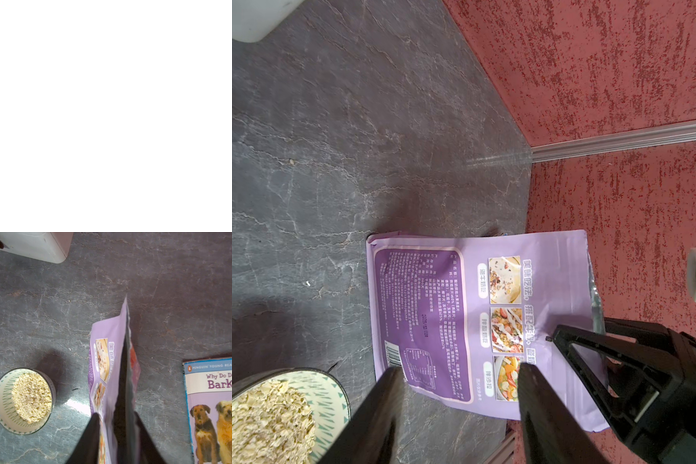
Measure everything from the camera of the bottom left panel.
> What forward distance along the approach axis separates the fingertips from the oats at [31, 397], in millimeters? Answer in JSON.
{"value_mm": 120}
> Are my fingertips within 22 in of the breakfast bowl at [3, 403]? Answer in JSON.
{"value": true}
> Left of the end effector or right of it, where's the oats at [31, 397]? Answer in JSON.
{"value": "left"}
